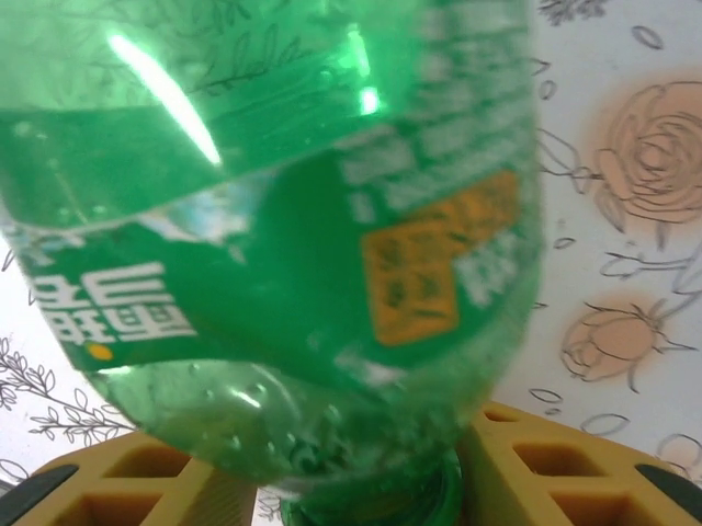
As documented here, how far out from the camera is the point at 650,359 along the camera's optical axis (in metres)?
0.092

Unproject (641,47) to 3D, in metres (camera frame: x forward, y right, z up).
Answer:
(0.078, 0.052, 0.039)

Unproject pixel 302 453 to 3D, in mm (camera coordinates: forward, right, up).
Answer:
(55, -6, -24)

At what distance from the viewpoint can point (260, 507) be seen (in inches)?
4.14

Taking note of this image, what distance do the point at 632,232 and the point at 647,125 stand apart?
2.1 cm

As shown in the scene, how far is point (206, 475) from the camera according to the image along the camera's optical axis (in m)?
0.066

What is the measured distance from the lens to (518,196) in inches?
3.28

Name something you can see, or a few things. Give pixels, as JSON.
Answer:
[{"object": "green bottle", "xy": [275, 219]}]

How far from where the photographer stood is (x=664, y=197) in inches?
3.30

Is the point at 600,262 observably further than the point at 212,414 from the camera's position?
Yes

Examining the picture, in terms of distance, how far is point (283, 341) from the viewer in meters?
0.052

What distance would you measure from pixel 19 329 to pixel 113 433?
32mm

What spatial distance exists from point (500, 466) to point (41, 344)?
0.098 meters

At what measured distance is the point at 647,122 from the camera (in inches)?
3.17

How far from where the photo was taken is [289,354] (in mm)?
52

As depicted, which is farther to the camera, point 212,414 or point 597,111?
point 597,111
